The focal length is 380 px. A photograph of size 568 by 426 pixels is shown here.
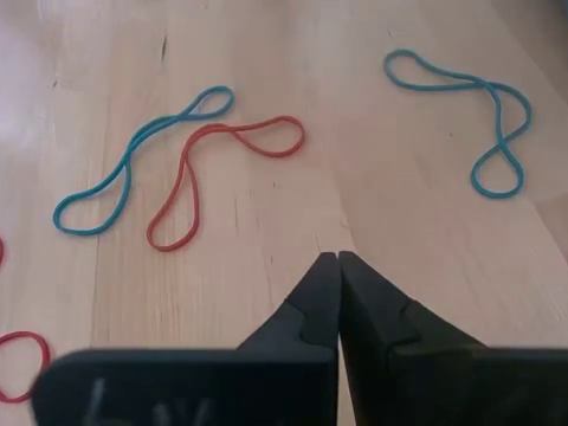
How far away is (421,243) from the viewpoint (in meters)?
0.19

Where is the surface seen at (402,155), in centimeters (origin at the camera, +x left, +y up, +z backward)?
(-6.9, 3.3, -21.8)

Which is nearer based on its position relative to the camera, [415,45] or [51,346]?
[51,346]

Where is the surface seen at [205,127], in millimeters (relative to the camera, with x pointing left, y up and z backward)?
(51, 56, -254)

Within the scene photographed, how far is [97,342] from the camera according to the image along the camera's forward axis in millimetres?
195

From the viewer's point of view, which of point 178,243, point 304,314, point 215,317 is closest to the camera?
point 304,314

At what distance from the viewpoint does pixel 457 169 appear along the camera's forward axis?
0.679 ft

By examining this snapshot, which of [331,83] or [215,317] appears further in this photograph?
[331,83]

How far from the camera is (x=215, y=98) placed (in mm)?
267

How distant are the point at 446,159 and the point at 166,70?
0.694 ft

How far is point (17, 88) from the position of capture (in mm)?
312

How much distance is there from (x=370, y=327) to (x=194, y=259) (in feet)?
0.50

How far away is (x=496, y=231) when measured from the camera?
18.6 centimetres

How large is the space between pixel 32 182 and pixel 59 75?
105 millimetres

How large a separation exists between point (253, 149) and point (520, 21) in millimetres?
205

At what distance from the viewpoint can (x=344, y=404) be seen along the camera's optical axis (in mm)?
161

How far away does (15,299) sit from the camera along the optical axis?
216 mm

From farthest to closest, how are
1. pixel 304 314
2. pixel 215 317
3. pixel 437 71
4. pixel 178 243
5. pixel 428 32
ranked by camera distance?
pixel 428 32 > pixel 437 71 > pixel 178 243 > pixel 215 317 > pixel 304 314

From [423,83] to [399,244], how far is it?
4.56 inches

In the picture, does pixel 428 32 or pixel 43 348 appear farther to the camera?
pixel 428 32

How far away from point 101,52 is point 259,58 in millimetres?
138

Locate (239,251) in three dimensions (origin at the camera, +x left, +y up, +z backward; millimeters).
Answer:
(23, -21, -206)

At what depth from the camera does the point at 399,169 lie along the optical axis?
0.21 meters
